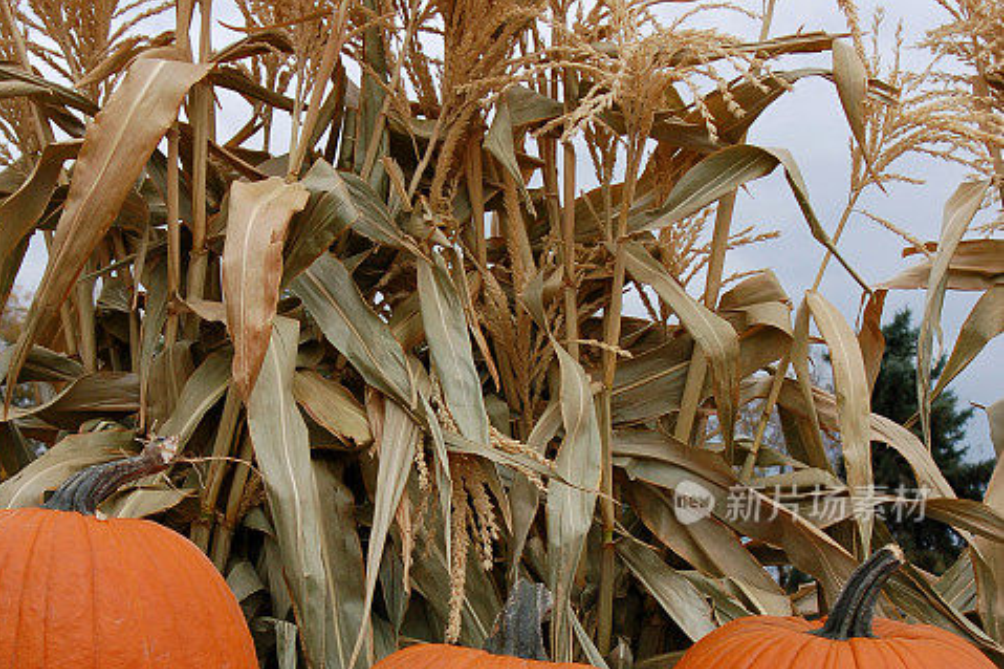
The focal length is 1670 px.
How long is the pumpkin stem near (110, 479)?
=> 12 cm
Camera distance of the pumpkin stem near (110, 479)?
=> 132 cm
